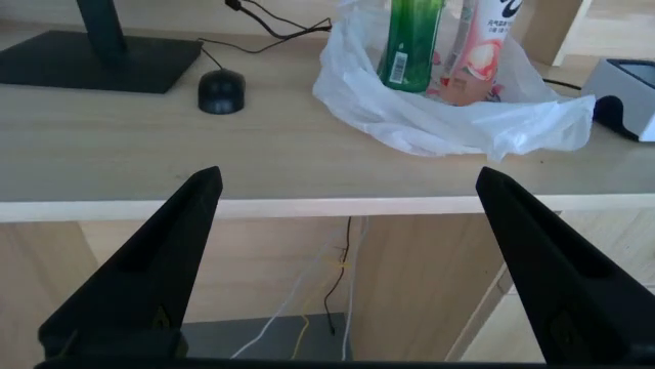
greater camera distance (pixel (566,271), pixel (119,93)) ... pixel (119,93)
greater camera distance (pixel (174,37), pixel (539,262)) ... pixel (174,37)
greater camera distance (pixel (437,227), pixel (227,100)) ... pixel (437,227)
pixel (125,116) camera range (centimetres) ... 33.9
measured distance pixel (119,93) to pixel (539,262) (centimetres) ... 43.8
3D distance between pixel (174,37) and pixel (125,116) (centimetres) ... 30.9
